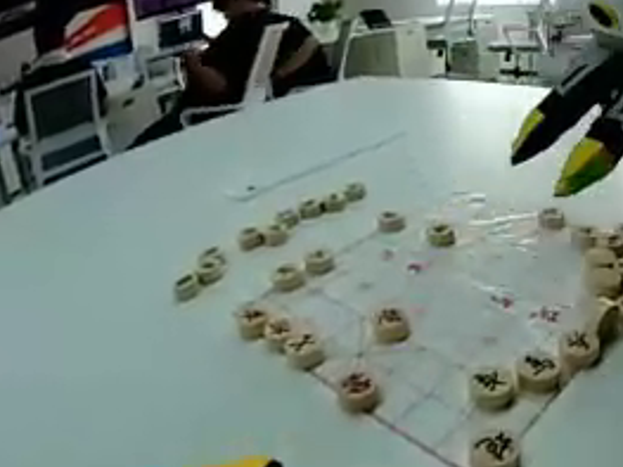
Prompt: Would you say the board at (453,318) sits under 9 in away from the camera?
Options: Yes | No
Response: No

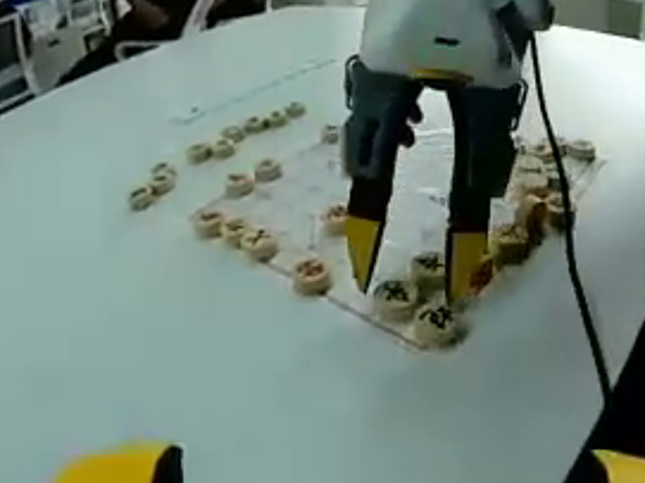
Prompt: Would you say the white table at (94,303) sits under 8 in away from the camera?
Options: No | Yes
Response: No

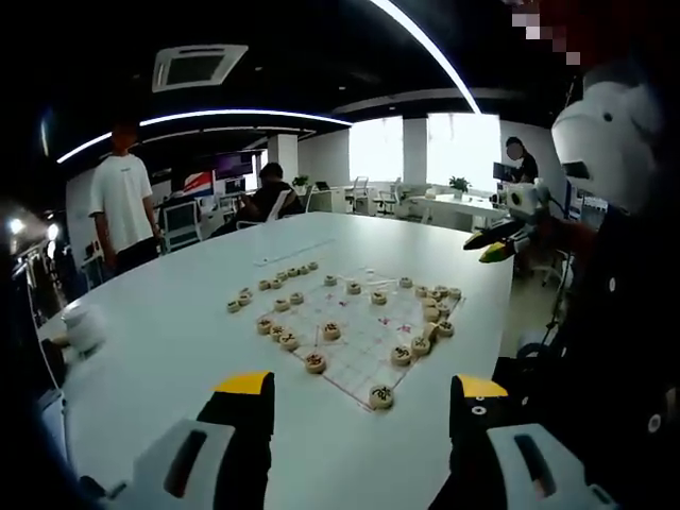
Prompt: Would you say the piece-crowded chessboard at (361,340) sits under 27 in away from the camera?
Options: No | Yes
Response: Yes

